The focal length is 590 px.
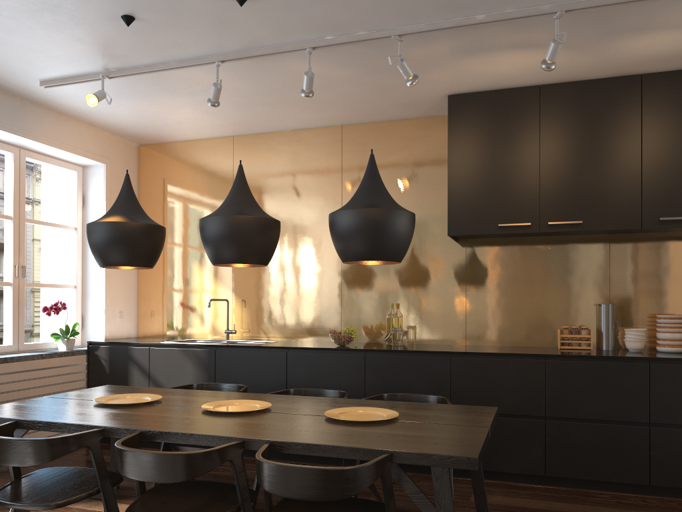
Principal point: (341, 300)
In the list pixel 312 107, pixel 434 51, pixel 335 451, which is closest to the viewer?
pixel 335 451

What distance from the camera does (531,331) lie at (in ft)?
15.3

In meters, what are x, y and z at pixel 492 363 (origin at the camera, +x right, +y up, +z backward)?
(1.04, -0.43, -4.06)

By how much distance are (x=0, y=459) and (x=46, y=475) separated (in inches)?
16.1

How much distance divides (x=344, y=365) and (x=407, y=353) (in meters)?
0.48

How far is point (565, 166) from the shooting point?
413cm

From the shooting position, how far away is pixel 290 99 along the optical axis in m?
4.53

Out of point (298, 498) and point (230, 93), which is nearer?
point (298, 498)

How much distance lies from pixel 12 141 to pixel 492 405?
13.7 ft

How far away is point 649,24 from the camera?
3298 millimetres

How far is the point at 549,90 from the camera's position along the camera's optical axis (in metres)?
4.17

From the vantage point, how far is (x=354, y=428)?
2.55 meters

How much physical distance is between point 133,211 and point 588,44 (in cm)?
284

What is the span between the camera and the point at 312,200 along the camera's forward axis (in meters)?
5.25

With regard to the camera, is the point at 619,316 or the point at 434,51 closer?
the point at 434,51

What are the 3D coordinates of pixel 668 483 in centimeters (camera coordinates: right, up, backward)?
(206, -115, -371)

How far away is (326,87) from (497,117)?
4.14ft

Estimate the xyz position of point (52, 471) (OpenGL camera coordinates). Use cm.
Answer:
(-139, -82, -283)

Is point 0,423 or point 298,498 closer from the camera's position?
point 298,498

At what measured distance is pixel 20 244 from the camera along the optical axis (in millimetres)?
4798

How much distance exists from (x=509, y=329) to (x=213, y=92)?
2.83 m

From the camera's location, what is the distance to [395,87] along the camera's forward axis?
4259mm

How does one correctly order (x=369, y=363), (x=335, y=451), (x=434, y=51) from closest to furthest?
(x=335, y=451) → (x=434, y=51) → (x=369, y=363)
